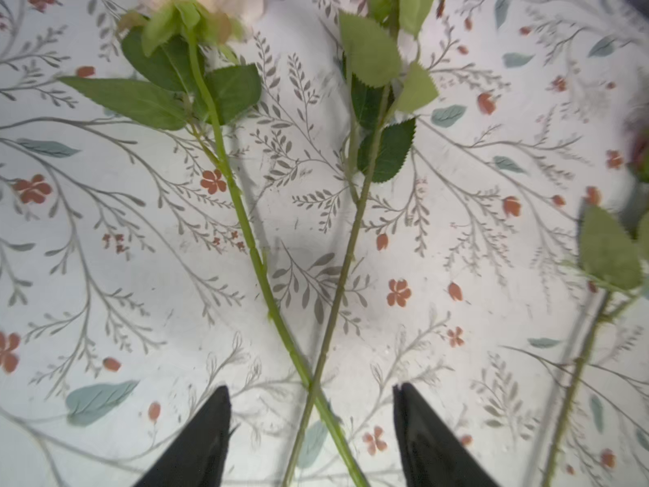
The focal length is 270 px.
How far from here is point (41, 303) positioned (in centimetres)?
13.0

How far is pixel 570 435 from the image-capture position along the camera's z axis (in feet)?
0.600

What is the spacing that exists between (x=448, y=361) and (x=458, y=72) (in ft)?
0.627

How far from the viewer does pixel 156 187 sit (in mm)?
149

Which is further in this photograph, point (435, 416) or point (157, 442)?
point (157, 442)

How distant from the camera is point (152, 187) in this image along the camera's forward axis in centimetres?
14.9

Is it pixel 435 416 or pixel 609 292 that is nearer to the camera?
pixel 435 416

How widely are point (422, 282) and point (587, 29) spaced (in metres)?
0.262

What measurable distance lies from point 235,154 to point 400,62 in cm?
10.8

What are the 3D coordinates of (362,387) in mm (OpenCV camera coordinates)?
(22, 77, 158)

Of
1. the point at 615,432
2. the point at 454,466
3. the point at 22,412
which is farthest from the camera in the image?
the point at 615,432

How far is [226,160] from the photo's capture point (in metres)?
0.145

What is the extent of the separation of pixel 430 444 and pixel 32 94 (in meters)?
0.235

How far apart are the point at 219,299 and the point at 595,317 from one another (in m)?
0.254

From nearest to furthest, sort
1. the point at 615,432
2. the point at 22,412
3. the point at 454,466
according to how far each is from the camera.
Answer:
the point at 454,466 → the point at 22,412 → the point at 615,432

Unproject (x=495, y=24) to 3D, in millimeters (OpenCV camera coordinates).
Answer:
(134, -162, 221)

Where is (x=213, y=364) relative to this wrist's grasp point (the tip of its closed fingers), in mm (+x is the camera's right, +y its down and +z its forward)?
(-55, 9, 49)

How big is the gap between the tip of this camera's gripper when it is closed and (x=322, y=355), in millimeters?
61

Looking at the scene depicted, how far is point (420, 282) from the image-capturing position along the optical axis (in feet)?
0.576

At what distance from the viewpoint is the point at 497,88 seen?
21.2cm

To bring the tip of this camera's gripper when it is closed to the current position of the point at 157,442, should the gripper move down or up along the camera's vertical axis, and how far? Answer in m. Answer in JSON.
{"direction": "down", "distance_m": 0.042}

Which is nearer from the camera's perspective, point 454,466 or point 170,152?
point 454,466

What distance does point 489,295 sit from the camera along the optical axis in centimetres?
18.5

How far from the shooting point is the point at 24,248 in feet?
0.431

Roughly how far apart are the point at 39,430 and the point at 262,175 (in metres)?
0.160

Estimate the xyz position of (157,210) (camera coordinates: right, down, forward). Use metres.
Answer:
(-0.093, -0.017, 0.148)

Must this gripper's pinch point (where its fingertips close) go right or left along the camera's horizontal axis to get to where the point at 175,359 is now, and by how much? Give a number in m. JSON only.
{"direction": "left", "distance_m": 0.074}
